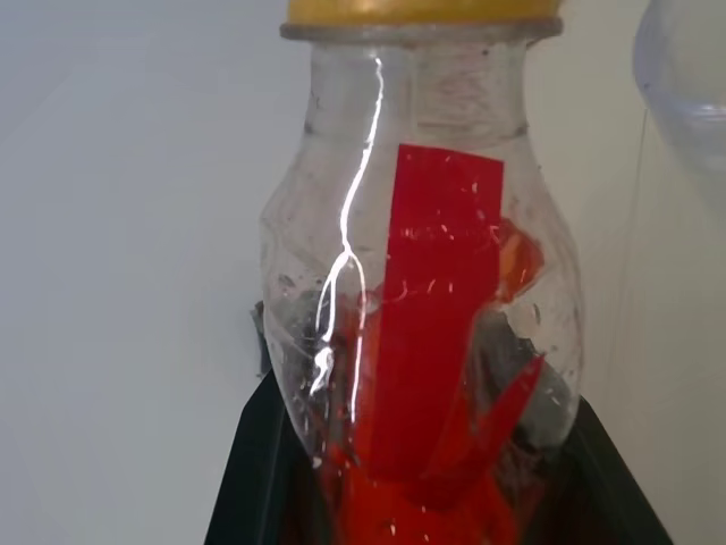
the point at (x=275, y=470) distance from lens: 6 centimetres
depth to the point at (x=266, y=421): 6 centimetres
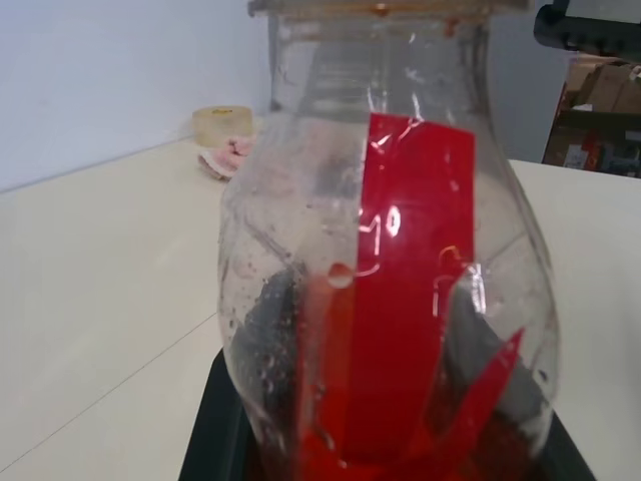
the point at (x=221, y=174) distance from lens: 52 centimetres
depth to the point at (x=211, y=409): 6 centimetres
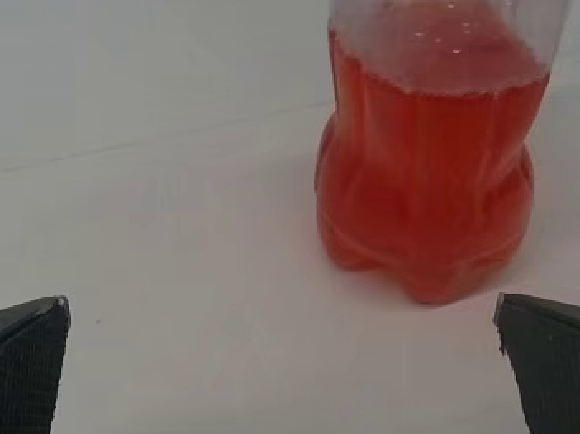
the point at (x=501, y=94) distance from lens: 15 centimetres
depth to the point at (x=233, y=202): 23 centimetres
